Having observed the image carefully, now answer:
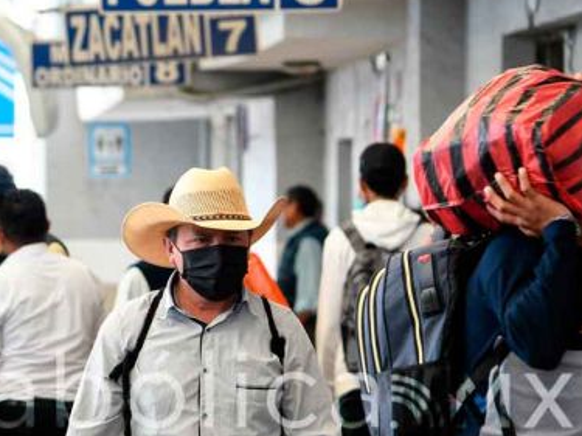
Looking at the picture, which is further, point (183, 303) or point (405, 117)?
point (405, 117)

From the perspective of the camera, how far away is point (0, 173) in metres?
9.09

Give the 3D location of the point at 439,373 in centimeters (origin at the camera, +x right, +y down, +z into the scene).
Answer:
(35, 37, 453)

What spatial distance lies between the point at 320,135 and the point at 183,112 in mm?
11239

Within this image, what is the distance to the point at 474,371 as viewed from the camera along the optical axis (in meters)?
4.52

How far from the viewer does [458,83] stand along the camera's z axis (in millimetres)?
15527

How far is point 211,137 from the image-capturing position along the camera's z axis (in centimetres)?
3915

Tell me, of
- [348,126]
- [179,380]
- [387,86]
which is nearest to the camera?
[179,380]

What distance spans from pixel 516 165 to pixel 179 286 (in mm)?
1446

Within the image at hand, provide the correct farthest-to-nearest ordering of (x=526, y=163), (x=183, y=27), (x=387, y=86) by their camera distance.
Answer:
(x=387, y=86) > (x=183, y=27) > (x=526, y=163)

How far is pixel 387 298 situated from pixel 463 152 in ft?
1.34

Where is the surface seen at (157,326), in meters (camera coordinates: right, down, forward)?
(-0.38, 0.31, 5.43)

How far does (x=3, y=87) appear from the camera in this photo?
21357 mm

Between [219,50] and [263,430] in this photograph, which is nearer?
[263,430]

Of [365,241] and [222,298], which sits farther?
[365,241]

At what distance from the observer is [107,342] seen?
5.41m

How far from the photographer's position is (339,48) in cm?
1983

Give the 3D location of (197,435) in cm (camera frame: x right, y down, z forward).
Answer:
(-26, 60, 530)

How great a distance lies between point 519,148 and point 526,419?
2.10ft

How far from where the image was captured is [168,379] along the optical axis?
5322mm

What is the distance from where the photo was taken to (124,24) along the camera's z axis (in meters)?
14.4

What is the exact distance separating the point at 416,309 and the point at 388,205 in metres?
3.87

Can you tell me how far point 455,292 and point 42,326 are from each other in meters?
3.54
